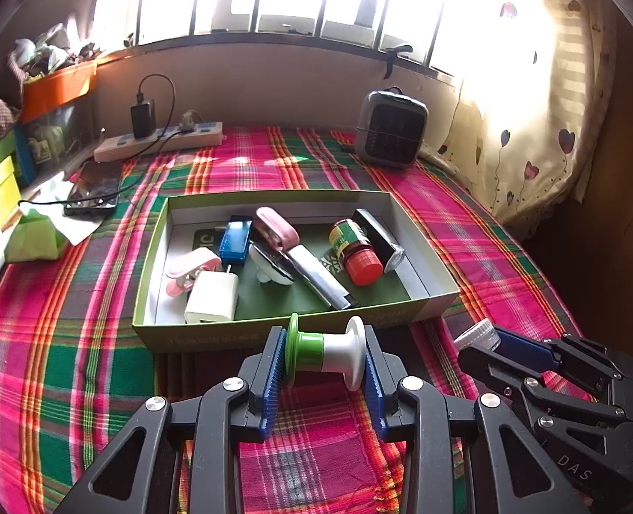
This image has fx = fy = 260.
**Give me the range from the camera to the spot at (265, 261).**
8 in

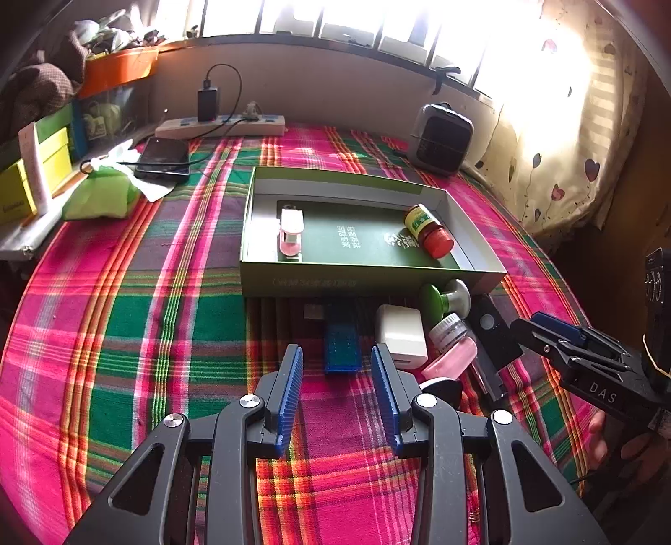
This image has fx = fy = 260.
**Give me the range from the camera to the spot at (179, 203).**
9 in

